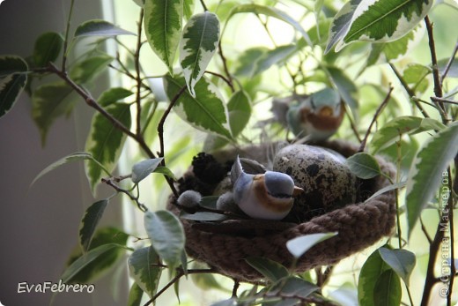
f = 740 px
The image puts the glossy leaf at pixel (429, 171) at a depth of twenty-three centimetres.
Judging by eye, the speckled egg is twenty-nine centimetres from the camera.
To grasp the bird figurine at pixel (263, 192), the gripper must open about two centimetres.
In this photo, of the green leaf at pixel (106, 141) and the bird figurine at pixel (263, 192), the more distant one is the green leaf.
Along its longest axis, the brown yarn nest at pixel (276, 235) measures eight centimetres.
